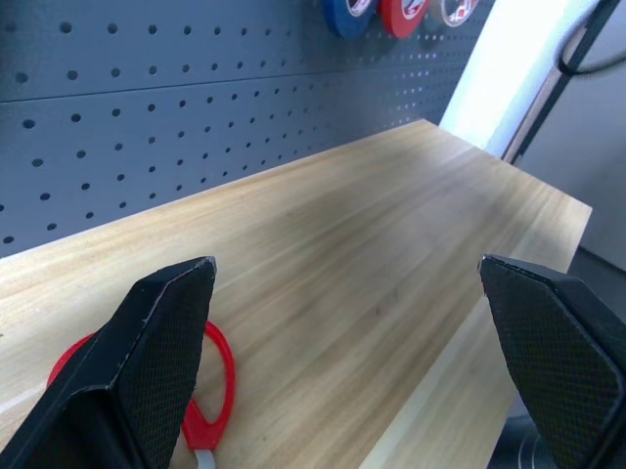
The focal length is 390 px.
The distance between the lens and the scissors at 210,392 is 230 mm.
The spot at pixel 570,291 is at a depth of 74 mm.
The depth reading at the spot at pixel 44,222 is 267 mm.
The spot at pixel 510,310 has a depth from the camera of 89 mm.
